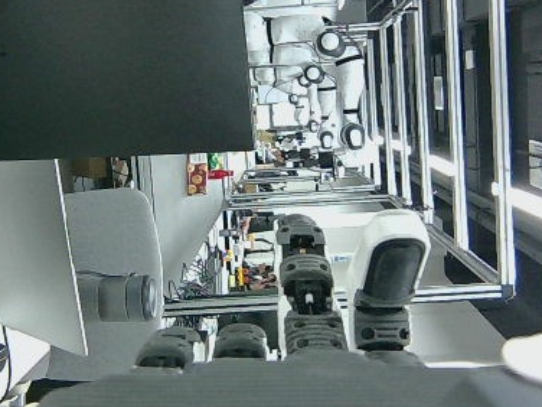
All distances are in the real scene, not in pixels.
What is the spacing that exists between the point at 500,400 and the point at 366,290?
0.136 metres

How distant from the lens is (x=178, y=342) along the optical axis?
0.177 meters

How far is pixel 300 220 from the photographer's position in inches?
9.51

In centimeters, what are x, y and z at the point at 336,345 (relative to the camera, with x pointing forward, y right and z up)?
(17.6, 1.7, -3.7)

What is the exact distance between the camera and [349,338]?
0.674 ft

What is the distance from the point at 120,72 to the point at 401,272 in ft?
1.772

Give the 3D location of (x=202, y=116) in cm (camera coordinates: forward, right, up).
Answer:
(69.1, -7.1, 9.1)

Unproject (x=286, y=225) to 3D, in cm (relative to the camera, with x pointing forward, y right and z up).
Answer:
(23.8, 0.5, -0.8)

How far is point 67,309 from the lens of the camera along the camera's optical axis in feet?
2.718

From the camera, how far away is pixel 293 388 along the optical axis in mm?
97

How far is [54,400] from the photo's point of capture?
3.84 inches

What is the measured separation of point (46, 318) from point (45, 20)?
0.384 metres

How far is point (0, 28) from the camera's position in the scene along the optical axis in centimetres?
67.9

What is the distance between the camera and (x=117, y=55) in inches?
26.59

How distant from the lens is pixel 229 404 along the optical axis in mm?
94
